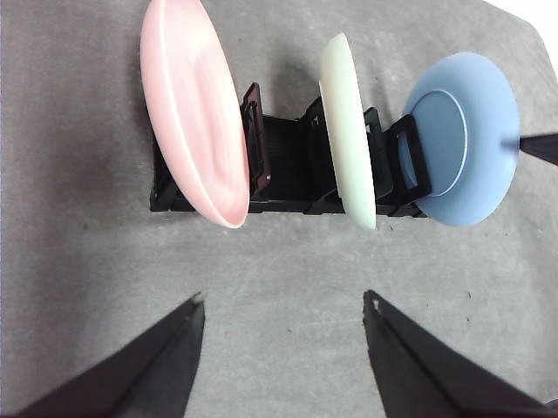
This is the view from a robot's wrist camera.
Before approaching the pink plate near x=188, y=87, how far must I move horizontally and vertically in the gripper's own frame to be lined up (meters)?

0.084 m to the left; 0.050 m up

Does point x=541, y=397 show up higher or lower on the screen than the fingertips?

lower

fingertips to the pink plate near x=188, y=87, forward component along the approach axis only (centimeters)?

24.9 cm

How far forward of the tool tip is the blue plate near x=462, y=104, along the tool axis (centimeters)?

32.9 cm

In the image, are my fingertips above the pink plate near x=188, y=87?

no

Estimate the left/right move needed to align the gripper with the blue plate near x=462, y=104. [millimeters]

187 mm to the right

